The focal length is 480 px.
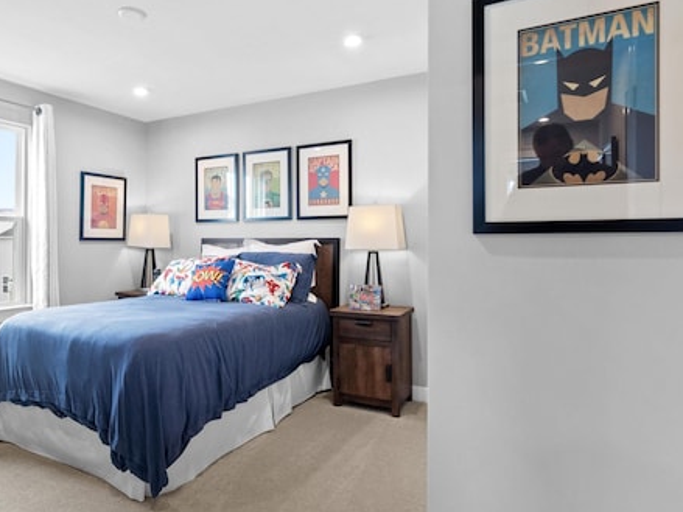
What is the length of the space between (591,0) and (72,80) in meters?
3.74

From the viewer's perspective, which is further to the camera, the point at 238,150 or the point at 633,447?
the point at 238,150

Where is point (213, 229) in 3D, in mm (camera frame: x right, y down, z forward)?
(-1251, -258, 4607)

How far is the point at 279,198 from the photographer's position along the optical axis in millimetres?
4274

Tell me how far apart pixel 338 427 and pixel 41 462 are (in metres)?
1.72

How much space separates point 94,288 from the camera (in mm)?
4374

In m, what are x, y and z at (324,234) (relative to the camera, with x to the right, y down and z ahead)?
(-0.16, -0.19, 4.11)

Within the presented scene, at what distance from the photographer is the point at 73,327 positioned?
95.8 inches

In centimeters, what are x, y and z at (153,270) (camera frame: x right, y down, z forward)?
(-195, 14, 483)

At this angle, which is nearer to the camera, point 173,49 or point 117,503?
point 117,503

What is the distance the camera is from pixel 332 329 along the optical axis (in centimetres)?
358

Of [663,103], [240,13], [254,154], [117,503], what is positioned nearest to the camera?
[663,103]

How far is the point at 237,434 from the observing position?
275cm

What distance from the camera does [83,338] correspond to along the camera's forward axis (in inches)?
91.3

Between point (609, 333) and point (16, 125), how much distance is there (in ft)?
14.1

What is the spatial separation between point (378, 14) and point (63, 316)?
2.53 meters

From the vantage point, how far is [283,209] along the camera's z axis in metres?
4.27

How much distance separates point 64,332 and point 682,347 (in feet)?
8.32

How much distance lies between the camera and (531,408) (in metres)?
1.21

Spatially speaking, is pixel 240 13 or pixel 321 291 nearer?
pixel 240 13

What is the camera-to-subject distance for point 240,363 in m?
2.67

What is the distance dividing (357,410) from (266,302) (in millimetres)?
1002

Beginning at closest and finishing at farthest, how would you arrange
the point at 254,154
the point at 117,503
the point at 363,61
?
the point at 117,503
the point at 363,61
the point at 254,154
